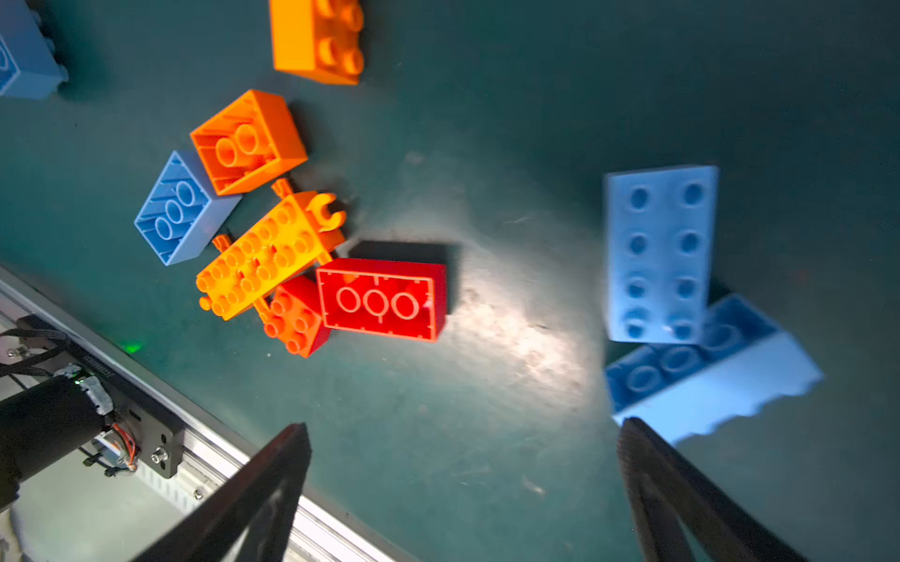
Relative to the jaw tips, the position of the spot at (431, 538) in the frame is lower.
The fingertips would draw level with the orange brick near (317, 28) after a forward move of 3.5 in.
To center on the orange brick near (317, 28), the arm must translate left.
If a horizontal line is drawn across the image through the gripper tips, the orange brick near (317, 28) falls above it.
